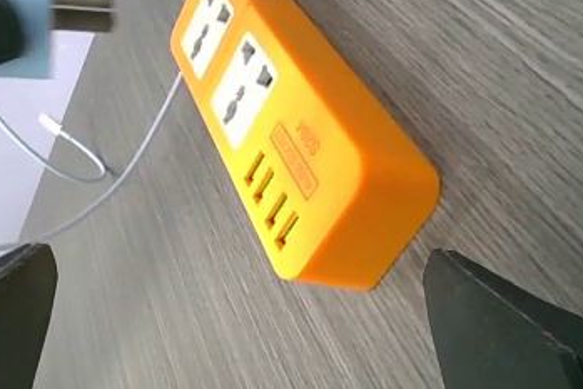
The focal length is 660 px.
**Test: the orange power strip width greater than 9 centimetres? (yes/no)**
no

